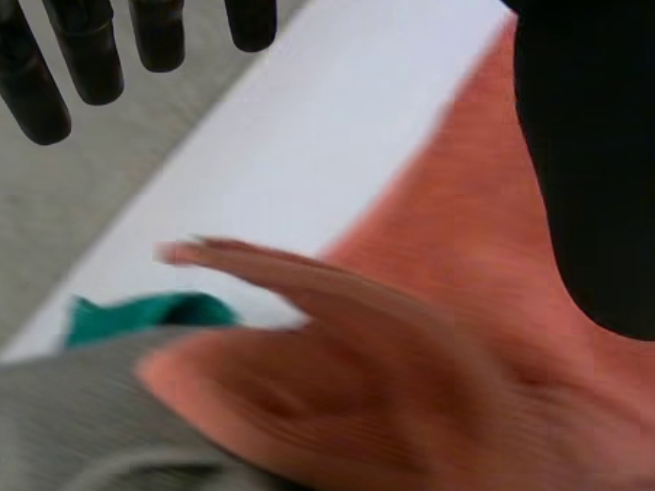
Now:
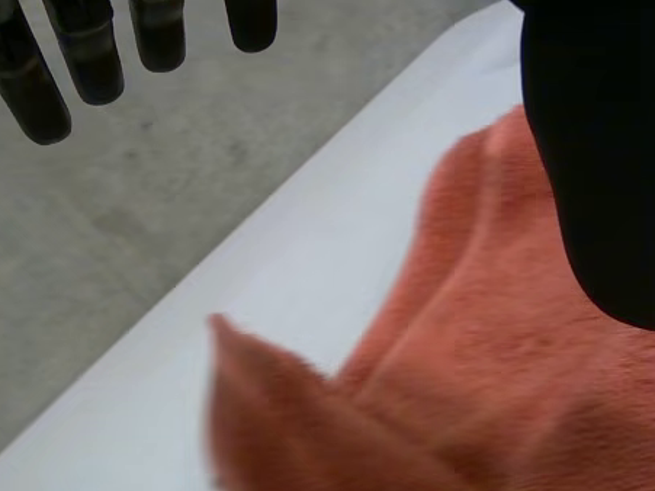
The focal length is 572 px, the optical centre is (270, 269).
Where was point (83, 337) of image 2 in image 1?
[135, 158]
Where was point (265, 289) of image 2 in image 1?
[332, 84]
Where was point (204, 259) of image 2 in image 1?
[243, 75]
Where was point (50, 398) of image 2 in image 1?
[110, 219]
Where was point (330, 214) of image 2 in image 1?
[388, 6]
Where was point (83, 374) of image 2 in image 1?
[139, 194]
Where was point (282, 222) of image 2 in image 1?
[330, 25]
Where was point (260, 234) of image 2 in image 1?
[307, 40]
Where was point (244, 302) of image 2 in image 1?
[311, 99]
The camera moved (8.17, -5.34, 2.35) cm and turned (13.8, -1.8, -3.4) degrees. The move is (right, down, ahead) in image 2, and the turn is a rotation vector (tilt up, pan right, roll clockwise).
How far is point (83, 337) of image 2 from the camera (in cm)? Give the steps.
In image 1: (135, 158)
Lens distortion: small
Without the rotation = (135, 158) rotated by (-13.8, 1.8, 3.4) degrees = (159, 290)
Disparity in x = 159 - 83 = 76 px
Pixels from centre = 159 - 270 = -111 px
Depth = (focal length × move right - pixels from centre × move ahead) / disparity = (572 × 8.17 - (-111) × 2.35) / 76 = (4673.24 - (-260.85)) / 76 = 4934.09 / 76 = 64.9 cm
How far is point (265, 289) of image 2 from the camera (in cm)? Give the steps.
In image 1: (332, 84)
Lens distortion: small
Without the rotation = (332, 84) rotated by (-13.8, 1.8, 3.4) degrees = (354, 232)
Disparity in x = 354 - 265 = 89 px
Pixels from centre = 354 - 270 = 84 px
Depth = (focal length × move right - pixels from centre × move ahead) / disparity = (572 × 8.17 - 84 × 2.35) / 89 = (4673.24 - 197.4) / 89 = 4475.84 / 89 = 50.3 cm
